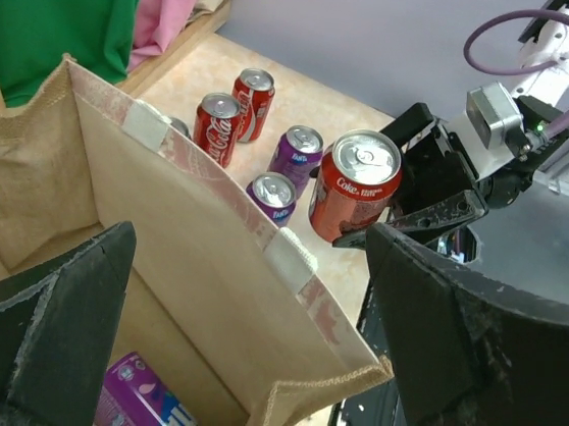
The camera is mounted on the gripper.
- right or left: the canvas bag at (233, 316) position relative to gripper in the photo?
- left
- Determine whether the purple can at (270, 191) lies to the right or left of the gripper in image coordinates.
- right
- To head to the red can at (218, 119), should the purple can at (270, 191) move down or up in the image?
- up
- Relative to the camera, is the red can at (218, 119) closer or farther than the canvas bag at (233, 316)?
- farther
